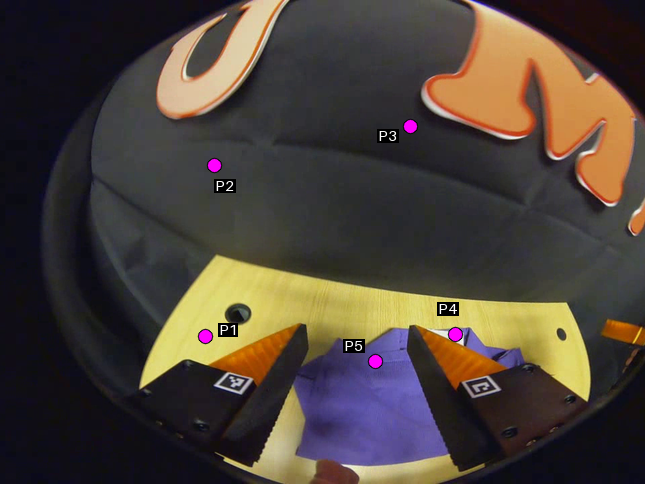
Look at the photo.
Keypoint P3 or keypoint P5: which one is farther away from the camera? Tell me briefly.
Probably keypoint P5.
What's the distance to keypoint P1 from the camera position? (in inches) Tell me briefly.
About 13.4 inches from the camera.
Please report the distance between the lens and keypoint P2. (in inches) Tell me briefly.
Around 8.7 inches.
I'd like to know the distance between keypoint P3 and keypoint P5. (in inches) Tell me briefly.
Straight line: 15.1 inches.
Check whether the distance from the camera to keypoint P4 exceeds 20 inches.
no
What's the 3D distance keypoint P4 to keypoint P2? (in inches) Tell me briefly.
Close to 20.7 inches.
